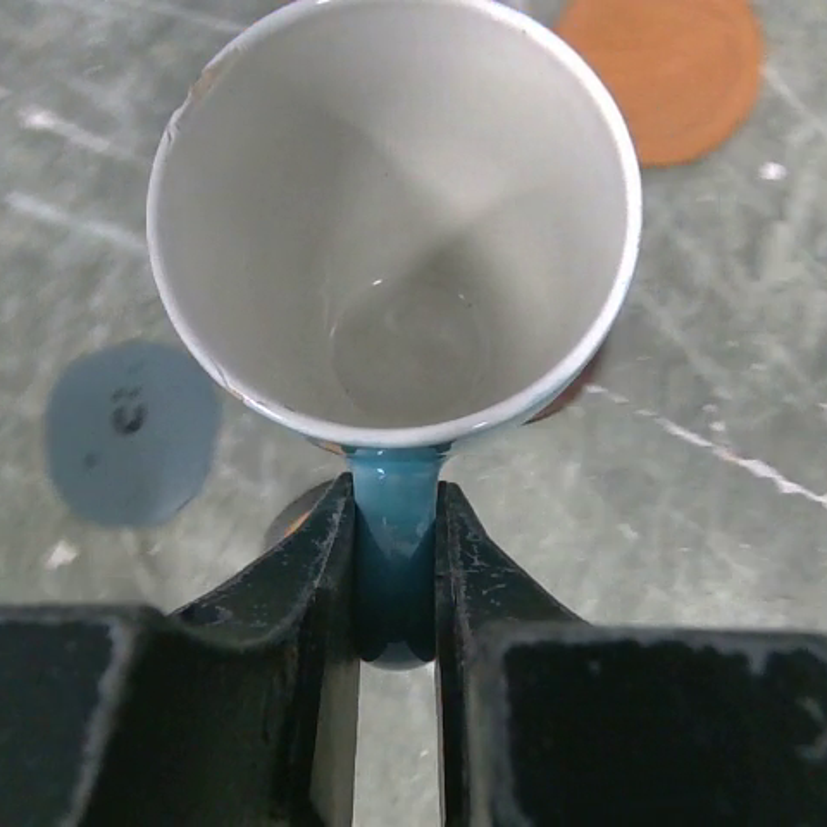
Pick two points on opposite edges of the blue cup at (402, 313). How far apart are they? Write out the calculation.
True size ≈ 7.3 cm
Opposite edges: (151, 177), (555, 397)
Size in the image = √((555 − 151)² + (397 − 177)²) = 460 px
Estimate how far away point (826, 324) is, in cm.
28.4
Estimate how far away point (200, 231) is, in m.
0.118
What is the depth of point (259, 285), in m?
0.138
